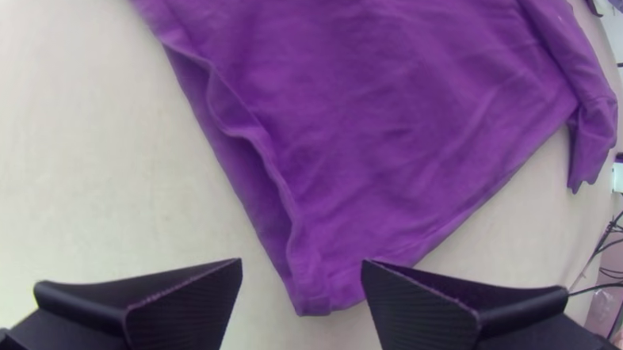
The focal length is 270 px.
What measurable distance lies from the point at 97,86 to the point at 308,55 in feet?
0.423

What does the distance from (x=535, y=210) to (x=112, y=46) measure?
358mm

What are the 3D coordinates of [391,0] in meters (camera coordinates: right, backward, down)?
(0.055, -0.153, -0.120)

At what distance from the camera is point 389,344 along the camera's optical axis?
74 millimetres

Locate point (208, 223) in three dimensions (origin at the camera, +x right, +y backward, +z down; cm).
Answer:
(-5.6, -14.0, 2.6)

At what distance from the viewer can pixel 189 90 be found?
131 millimetres

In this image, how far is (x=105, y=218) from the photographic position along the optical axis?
0.127 metres

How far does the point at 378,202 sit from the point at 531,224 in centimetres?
17.6

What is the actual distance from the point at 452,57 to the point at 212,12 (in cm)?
16.1

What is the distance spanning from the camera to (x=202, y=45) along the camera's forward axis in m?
0.132

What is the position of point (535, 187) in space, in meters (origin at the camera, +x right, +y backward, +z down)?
(0.208, -0.191, 0.006)

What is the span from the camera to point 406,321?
0.065m

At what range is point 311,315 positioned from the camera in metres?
0.146

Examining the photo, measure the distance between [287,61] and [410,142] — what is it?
0.280ft

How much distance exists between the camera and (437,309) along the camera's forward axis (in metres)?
0.052

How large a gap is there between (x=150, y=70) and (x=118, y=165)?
57mm

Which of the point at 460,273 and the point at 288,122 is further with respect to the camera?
the point at 460,273

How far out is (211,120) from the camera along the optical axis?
134 millimetres

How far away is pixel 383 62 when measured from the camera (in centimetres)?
15.0

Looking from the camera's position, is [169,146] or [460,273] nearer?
[169,146]
